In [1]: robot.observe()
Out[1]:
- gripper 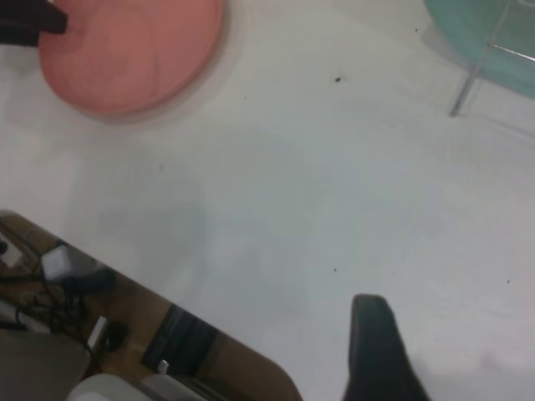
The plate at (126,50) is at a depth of 20.3 inches.
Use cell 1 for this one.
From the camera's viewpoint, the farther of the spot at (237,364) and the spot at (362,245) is the spot at (237,364).
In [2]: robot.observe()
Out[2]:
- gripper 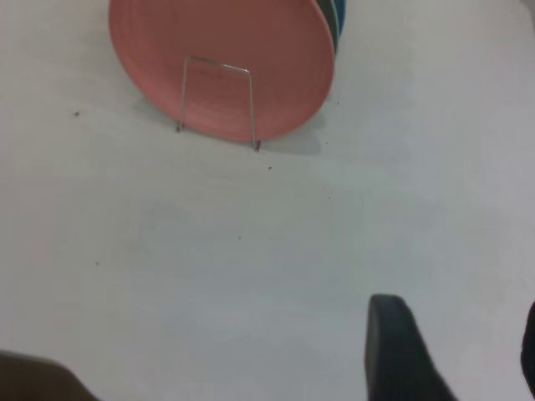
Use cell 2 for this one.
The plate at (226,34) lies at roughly 19.1 inches from the camera.
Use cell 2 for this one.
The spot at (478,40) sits 25.6 inches from the camera.
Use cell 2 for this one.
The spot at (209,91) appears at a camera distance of 20.6 inches.
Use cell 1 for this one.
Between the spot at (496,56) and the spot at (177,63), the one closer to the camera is the spot at (496,56).
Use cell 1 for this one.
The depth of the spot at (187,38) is 19.6 inches.
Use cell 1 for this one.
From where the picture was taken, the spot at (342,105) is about 17.6 inches away.
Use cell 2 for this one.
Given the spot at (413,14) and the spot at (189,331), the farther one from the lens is the spot at (413,14).
